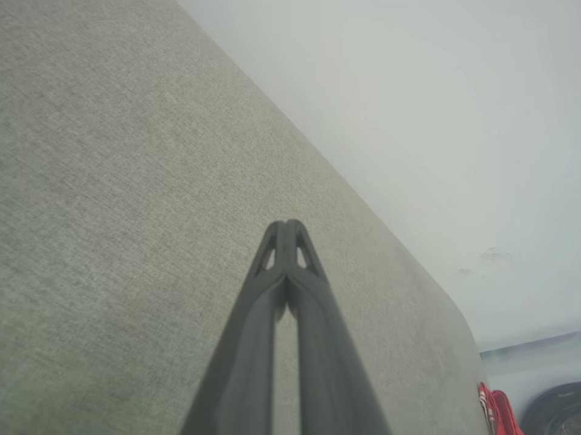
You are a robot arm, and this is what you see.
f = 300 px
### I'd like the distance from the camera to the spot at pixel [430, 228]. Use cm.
77.9

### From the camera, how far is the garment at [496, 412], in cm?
46.8

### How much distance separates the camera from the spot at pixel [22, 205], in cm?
14.1

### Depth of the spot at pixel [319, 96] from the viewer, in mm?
589

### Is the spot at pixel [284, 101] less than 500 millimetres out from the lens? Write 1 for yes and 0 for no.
0

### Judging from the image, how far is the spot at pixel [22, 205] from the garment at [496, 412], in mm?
654

